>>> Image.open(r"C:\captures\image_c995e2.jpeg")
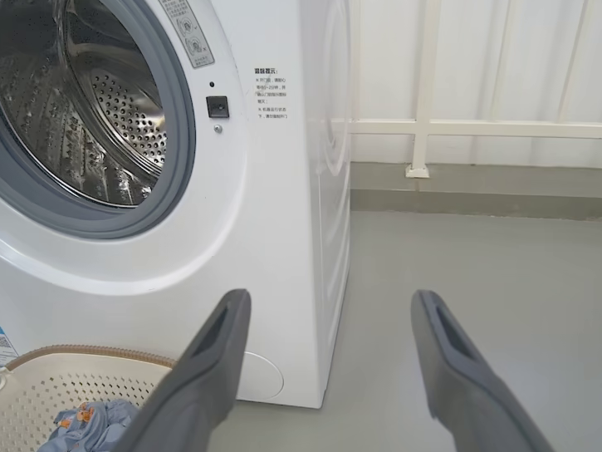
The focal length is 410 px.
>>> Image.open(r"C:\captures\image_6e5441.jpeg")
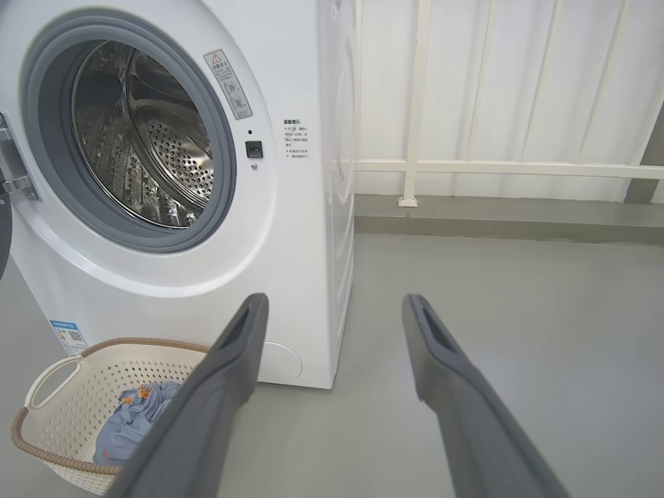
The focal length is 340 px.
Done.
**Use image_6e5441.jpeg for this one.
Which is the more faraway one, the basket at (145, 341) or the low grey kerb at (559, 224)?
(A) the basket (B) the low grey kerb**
B

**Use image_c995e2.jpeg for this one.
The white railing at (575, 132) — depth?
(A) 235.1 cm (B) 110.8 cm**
B

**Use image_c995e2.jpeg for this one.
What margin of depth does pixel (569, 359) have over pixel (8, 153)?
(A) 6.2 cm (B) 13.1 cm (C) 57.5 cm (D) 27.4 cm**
B

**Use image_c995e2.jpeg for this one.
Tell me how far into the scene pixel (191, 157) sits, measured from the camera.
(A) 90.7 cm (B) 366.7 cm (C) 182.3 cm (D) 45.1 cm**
D

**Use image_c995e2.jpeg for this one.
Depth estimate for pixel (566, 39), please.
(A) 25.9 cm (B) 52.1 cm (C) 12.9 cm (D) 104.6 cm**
D

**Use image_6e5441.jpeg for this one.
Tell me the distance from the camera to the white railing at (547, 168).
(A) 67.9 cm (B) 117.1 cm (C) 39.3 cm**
B

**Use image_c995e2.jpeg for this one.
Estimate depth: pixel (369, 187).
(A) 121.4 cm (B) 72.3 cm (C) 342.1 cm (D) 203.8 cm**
A

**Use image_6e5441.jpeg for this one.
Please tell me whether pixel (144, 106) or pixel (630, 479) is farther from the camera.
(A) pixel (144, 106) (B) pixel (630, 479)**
A

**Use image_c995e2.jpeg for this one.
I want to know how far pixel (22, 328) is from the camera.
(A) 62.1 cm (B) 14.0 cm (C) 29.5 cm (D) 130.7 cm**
A

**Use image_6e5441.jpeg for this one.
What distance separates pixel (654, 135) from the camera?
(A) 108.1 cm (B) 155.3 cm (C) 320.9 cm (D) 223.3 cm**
A

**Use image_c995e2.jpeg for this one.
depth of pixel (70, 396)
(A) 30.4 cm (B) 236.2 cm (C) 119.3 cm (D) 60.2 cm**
D

